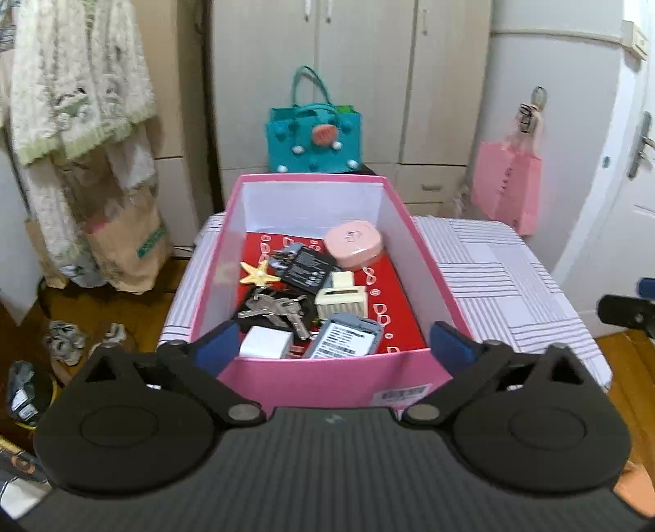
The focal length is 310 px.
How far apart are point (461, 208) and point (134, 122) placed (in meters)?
1.36

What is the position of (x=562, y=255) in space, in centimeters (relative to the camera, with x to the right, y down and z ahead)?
(71.9, 0.8, 75.2)

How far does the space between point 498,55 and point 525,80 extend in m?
0.22

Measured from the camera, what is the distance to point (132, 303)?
1.19 metres

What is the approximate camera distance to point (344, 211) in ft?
1.47

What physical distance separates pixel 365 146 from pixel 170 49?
0.87m

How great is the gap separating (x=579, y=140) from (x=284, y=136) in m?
0.91

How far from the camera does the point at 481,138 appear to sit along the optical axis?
1167mm

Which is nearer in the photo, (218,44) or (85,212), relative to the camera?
(218,44)

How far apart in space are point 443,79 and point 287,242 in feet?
3.32

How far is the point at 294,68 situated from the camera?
91.0cm

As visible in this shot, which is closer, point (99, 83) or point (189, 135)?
point (99, 83)

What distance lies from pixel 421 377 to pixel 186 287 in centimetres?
31.3

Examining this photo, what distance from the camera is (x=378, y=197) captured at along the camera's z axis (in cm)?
44.2

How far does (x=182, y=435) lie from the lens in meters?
0.05

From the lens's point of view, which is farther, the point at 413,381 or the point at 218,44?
the point at 218,44

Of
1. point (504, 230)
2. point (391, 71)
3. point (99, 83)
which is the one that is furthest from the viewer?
point (391, 71)

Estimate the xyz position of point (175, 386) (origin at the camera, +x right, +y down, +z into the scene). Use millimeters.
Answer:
(-43, 37, 71)

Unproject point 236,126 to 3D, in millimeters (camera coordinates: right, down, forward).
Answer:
(-337, -452, 993)

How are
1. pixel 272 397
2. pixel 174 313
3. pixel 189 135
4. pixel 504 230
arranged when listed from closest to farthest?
pixel 272 397
pixel 174 313
pixel 504 230
pixel 189 135

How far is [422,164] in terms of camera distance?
1.24 metres

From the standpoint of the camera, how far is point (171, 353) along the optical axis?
8.1cm

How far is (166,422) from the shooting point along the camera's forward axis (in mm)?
50
